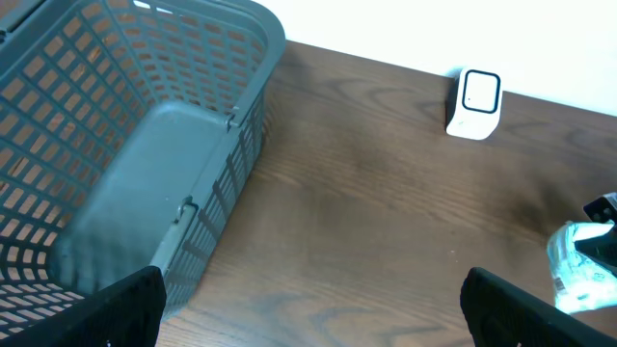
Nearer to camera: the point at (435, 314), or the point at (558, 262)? The point at (558, 262)
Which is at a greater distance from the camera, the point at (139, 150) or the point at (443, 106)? The point at (443, 106)
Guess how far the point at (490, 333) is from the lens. 8 cm
